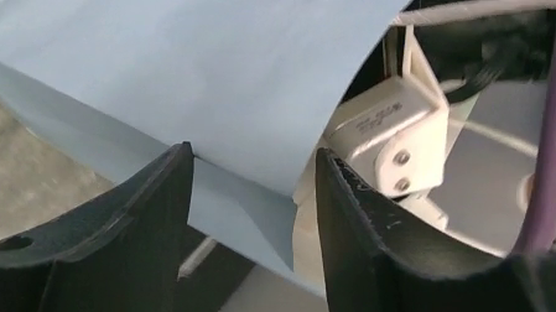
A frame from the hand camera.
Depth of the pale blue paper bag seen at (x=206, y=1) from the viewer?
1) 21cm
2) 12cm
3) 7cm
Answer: 1
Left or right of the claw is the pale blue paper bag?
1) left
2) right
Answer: 1
